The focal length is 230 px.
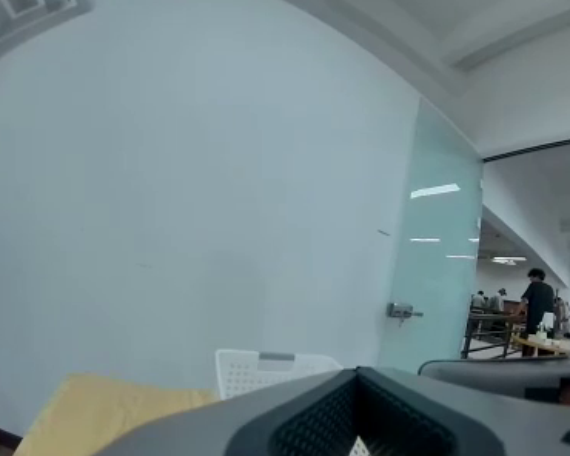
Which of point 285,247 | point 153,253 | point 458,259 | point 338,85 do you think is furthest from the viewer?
point 458,259

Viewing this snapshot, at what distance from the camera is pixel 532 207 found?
214.6cm

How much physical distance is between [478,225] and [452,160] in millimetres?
573

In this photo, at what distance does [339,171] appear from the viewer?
3.715ft

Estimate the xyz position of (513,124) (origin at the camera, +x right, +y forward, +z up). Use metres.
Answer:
(1.882, 1.323, 1.003)

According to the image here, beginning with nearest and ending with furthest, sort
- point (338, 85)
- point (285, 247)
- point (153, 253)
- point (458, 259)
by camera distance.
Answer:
point (153, 253)
point (285, 247)
point (338, 85)
point (458, 259)

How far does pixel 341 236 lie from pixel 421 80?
1.794 meters

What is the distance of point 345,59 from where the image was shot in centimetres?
119.9

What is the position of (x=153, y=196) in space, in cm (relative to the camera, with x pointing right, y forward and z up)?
(-49.7, 88.0, 12.2)

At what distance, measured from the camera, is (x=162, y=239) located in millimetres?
879

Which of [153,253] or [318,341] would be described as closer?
[153,253]

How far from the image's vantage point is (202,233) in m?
0.925

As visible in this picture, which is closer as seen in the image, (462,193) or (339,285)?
(339,285)

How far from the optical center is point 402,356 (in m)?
1.109

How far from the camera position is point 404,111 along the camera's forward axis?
4.312 feet

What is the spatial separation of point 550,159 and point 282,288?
3.310 m

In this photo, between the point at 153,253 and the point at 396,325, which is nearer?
the point at 153,253

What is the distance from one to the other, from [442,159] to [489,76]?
59.08 inches

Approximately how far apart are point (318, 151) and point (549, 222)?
425.6cm

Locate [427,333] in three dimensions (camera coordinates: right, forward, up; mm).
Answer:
(868, 1179, -670)

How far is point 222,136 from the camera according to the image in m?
0.973

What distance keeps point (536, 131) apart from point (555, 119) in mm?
198

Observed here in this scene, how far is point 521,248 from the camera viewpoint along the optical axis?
7.943 ft
